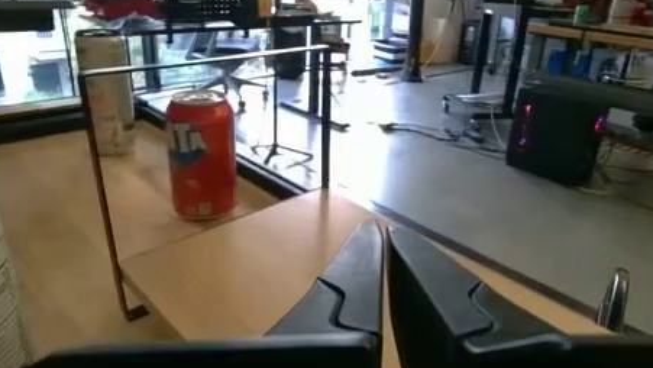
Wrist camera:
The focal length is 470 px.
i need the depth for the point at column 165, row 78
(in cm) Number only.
404.9

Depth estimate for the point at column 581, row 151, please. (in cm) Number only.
266.1

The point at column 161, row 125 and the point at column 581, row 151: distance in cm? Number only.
259.9

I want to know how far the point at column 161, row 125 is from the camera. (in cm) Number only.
73.9

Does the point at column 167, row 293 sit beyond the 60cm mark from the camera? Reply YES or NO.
NO

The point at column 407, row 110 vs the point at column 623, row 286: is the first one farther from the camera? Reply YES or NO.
YES

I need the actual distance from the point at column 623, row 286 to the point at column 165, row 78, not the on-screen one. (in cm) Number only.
415.8

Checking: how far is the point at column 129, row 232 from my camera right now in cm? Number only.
46.4

